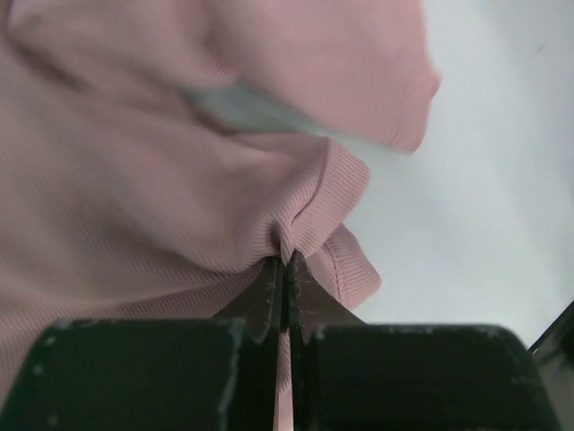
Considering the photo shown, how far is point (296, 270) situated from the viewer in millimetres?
118

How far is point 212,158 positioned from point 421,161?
12.1 cm

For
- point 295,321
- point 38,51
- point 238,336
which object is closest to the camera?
point 238,336

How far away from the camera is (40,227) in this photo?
0.425 ft

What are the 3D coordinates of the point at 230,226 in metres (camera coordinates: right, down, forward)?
(-0.024, 0.003, 0.137)

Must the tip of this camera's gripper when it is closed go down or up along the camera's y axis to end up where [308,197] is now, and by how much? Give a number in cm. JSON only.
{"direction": "up", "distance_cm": 2.6}

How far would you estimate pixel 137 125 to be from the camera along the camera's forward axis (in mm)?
134

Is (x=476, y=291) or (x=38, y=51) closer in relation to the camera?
(x=38, y=51)

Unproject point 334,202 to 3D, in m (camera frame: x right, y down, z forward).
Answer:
(0.018, -0.007, 0.144)

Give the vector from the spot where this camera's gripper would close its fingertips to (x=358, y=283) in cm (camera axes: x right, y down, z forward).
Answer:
(3.3, 1.2, 1.3)

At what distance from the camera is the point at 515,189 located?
223 millimetres

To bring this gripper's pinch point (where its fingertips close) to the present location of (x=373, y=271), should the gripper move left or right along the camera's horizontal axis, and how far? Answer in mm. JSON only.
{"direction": "right", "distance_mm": 42}

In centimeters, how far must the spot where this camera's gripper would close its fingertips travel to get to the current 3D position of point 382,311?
8.2

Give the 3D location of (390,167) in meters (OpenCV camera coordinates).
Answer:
(0.055, -0.028, 0.193)

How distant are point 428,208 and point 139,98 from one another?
16.0 centimetres

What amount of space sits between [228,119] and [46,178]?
2.98 inches

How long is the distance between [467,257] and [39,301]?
22.1 cm

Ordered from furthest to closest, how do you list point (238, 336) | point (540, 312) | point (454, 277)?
1. point (540, 312)
2. point (454, 277)
3. point (238, 336)

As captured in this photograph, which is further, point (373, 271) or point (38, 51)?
point (373, 271)

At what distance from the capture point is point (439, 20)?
0.19m

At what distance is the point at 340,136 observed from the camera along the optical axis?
180 millimetres

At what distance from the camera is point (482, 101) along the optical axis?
20.9cm

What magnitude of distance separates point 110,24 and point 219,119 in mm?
53

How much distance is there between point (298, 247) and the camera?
0.14 meters

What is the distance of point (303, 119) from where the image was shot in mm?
170

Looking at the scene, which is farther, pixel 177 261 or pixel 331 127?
pixel 331 127

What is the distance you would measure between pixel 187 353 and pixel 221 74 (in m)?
0.13
